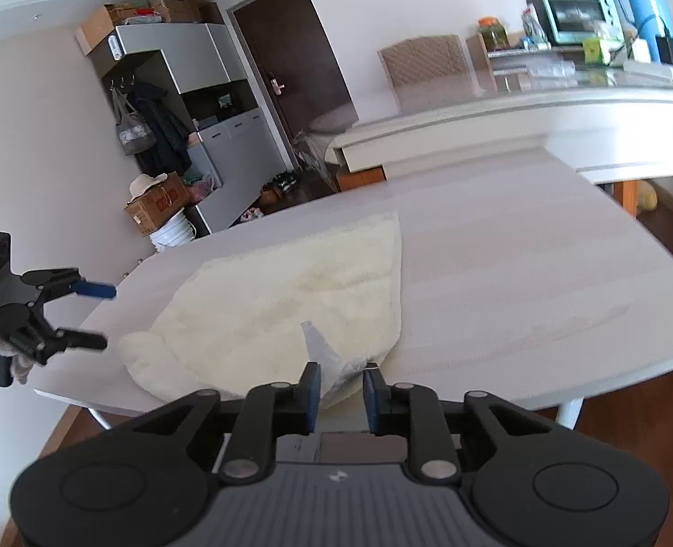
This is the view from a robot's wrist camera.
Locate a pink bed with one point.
Pink bed not visible.
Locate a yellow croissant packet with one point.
No yellow croissant packet in view.
What's the length of the vector from the point at (413, 395) to the point at (258, 347)? Give it in cm. No need to be exact. Say it as you would aloud.
Eighteen centimetres.
Locate a pale table with one point.
(519, 276)
farther from camera: the point at (185, 150) than the point at (385, 34)?
Yes.
